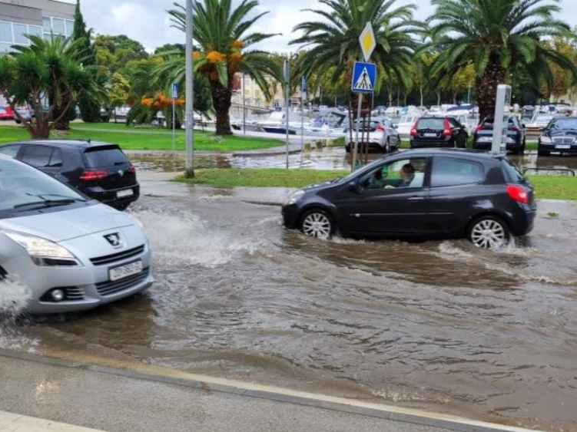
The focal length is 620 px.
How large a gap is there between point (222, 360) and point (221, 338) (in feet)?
1.67

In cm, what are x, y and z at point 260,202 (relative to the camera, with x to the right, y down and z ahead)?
(-62, -30, 1375)

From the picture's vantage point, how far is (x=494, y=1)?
25882 millimetres

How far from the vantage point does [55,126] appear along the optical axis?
1531 inches

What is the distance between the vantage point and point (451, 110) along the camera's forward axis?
64499 mm

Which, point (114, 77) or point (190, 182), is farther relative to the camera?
point (114, 77)

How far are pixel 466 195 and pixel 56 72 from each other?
87.7 feet

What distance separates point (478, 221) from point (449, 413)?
5296 mm

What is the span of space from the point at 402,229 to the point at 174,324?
175 inches

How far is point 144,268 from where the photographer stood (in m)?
6.48

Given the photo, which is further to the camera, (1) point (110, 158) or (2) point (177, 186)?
(2) point (177, 186)

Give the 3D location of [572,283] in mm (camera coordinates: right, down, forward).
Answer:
(3414, 812, 7396)

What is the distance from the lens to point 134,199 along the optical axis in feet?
41.3

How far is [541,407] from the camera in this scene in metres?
4.35

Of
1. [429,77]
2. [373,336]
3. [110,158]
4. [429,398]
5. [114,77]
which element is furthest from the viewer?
[114,77]

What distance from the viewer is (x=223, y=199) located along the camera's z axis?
14.2 m

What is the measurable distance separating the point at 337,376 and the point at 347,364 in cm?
23

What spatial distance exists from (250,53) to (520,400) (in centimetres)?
3225

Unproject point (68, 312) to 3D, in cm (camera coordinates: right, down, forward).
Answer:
(-211, 93, 606)

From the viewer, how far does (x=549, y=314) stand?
631cm

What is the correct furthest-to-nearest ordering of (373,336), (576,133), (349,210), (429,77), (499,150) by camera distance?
(429,77) → (576,133) → (499,150) → (349,210) → (373,336)

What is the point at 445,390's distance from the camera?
4672mm

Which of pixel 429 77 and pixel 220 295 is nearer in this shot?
pixel 220 295
